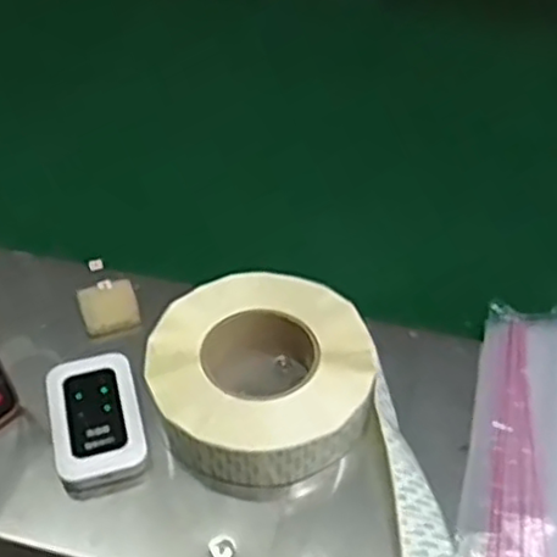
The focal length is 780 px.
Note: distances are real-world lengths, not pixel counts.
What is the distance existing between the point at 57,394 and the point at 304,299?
186 mm

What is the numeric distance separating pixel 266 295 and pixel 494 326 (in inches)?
6.88

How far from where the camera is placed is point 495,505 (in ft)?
1.61

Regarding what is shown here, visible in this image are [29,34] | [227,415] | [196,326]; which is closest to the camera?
[227,415]

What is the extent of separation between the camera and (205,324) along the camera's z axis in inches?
22.11

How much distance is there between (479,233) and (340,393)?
1060mm

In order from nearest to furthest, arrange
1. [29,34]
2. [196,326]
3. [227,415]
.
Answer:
[227,415], [196,326], [29,34]

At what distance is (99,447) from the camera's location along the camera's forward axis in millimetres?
512

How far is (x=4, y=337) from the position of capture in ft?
1.96

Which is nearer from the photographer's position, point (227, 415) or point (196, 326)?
point (227, 415)

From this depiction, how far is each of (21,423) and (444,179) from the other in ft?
3.59

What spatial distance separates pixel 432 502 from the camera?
0.49m

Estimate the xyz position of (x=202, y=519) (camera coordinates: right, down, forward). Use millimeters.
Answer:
(-48, 153, 499)

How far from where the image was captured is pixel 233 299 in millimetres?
578

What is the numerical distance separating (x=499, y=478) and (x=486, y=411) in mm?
52

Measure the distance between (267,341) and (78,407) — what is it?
143 mm

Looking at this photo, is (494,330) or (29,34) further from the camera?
(29,34)

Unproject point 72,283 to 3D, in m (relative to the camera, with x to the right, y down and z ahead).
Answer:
(-0.169, 0.004, 0.639)

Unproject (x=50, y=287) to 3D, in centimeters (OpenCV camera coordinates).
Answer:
(-18.6, 0.7, 63.5)

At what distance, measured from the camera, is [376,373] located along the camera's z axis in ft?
1.74

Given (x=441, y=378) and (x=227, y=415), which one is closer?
(x=227, y=415)

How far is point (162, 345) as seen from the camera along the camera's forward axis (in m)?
0.54

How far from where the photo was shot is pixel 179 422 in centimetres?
49.8
